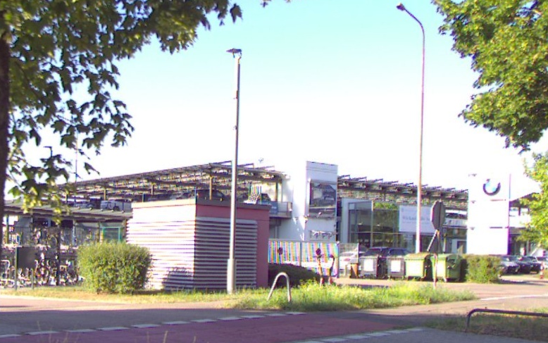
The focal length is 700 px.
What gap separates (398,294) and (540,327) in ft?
18.8

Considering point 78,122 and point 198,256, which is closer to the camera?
point 78,122

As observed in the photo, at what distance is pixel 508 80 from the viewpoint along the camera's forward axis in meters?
15.9

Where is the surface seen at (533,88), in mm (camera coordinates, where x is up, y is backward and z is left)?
(1722, -18053, -5678)

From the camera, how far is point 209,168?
60.5 metres

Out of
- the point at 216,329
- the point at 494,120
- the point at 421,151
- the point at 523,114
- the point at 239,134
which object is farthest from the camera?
the point at 421,151

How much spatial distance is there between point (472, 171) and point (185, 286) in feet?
80.8

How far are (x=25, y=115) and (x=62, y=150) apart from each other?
0.72m

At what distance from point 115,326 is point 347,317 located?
208 inches

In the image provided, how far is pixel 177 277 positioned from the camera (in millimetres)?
23115

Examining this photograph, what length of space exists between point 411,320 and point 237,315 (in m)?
3.48

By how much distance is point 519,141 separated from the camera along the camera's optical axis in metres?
17.3

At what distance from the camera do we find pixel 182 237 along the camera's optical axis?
23.1 metres

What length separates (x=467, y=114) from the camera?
1861 cm

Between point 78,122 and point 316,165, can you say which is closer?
point 78,122

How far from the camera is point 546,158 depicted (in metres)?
39.2

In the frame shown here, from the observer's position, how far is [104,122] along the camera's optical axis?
573cm

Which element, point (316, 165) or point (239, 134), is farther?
point (316, 165)

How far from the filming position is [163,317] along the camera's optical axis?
1210 centimetres

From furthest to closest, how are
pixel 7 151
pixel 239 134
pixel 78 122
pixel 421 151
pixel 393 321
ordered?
pixel 421 151, pixel 239 134, pixel 393 321, pixel 78 122, pixel 7 151

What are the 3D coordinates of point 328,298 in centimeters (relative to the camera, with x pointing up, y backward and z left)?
(-285, -1671, -123)

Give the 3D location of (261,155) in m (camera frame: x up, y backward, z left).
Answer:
(1.46, -69.26, 1.38)

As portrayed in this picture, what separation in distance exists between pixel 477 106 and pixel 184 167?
46.4 meters
